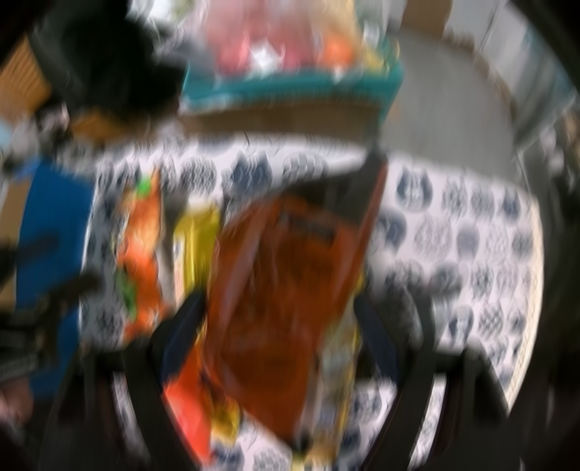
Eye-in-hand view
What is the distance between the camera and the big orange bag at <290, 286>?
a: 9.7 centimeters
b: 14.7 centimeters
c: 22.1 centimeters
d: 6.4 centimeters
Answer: a
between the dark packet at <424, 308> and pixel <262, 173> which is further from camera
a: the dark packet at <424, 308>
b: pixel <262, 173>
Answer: b
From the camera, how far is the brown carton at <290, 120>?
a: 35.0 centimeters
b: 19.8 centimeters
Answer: a
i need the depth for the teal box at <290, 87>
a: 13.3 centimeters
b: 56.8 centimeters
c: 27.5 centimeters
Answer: c
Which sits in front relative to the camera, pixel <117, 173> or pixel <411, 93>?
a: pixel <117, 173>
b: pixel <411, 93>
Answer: a
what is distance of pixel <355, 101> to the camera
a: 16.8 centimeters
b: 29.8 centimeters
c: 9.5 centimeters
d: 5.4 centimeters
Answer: b
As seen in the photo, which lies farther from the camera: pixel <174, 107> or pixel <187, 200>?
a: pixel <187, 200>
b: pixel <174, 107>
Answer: b
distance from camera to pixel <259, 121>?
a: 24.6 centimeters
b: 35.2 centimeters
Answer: b
